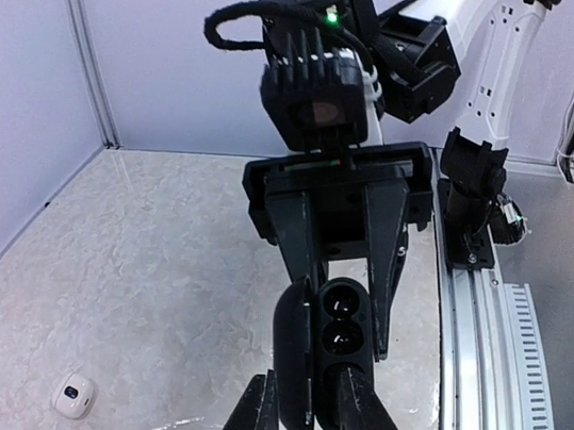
<question>distance from camera to the point at [376, 304]? Reply in plain English.</question>
<answer>The camera sees the point at [376, 304] at a depth of 15cm.</answer>
<question>Camera-to-point at [363, 302] range? Reply in plain English.</question>
<answer>The point at [363, 302] has a depth from the camera of 15cm.</answer>
<question>Please tell me whether the point at [36, 113] or the point at [331, 325] is farther from the camera. Reply in plain English.</question>
<answer>Of the point at [36, 113] and the point at [331, 325], the one sitting further away is the point at [36, 113].</answer>
<question>The point at [118, 112] is how far from the camera? Reply in plain English.</question>
<answer>From the viewpoint of this photo, the point at [118, 112] is 82cm away.</answer>
<question>Length of the straight line joining the point at [363, 302] and the point at [118, 112]? Reply in plain English.</question>
<answer>The distance of the point at [363, 302] from the point at [118, 112] is about 85cm.</answer>
